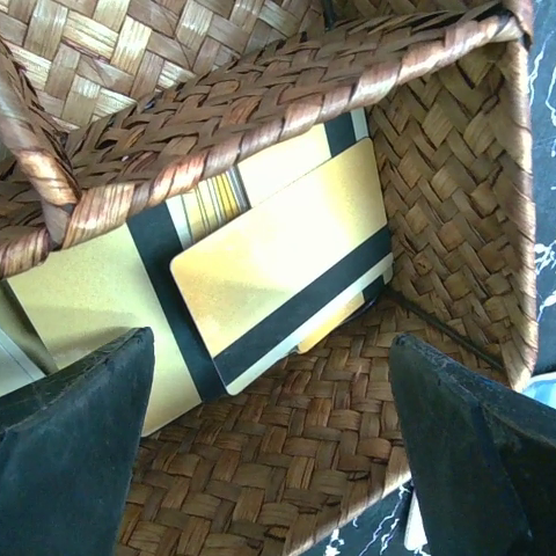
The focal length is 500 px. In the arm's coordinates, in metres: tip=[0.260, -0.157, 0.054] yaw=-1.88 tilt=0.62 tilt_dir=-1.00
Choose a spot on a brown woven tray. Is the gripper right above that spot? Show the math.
Brown woven tray: pixel (266, 468)
Going straight down, the gripper lands at: (244, 314)
Error right in the picture ≈ -0.003 m
Error up in the picture ≈ -0.044 m
Picture right, in the arm's axes = (cos(yaw), sin(yaw)) = (cos(-1.88), sin(-1.88)) = (-0.304, -0.953)
Picture up, in the arm's axes = (-sin(yaw), cos(yaw)) = (0.953, -0.304)
Move = error right × picture right + error up × picture up = -0.003 × (-0.304, -0.953) + (-0.044) × (0.953, -0.304) = (-0.041, 0.016) m
Target = tip + move = (0.260, -0.157) + (-0.041, 0.016) = (0.219, -0.141) m
Length of the move = √((-0.041)² + 0.016²) = 0.044 m
Lined up (within 0.02 m)? 0.044 ≥ 0.02, so no
